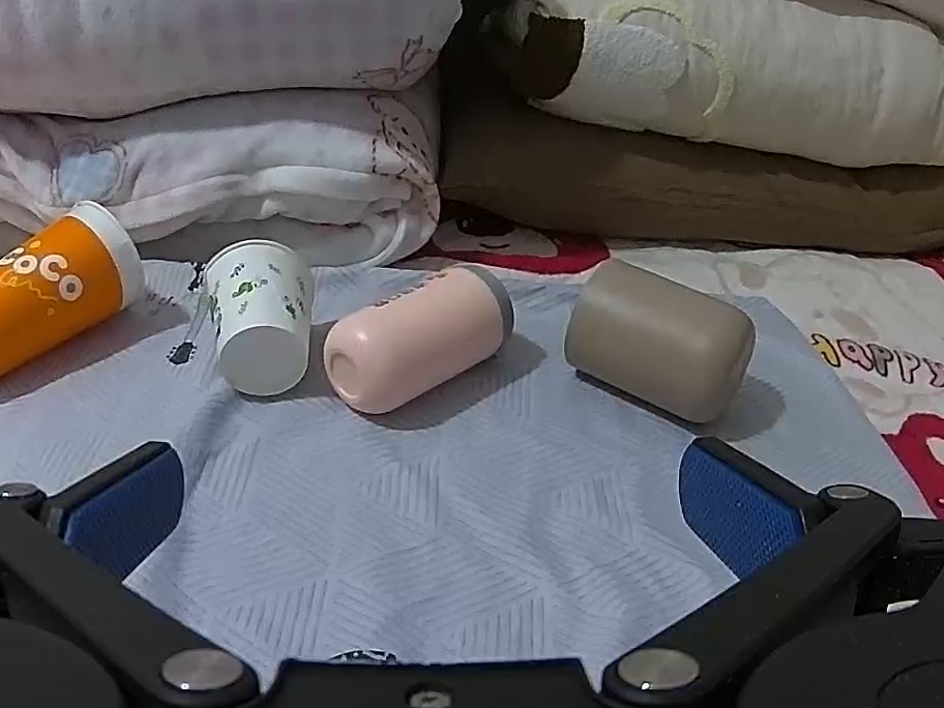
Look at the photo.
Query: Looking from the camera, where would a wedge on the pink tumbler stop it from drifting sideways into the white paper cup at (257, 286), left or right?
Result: left
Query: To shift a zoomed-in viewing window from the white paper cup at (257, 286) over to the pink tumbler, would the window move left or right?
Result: right
